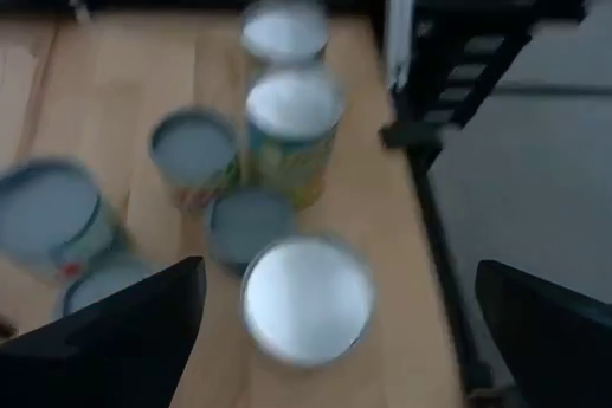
**how far ahead of the gripper tips is the silver-topped can seen at x=45, y=220 along its axis
I need it in centimeters.**
The gripper's remaining advance to be level with the silver-topped can seen at x=45, y=220 is 10.4 cm.

**left/right distance from the fingertips to the silver-topped can seen at x=45, y=220
I need it in centimeters.**
The side-to-side move that centers the gripper on the silver-topped can seen at x=45, y=220 is 16.3 cm to the left.

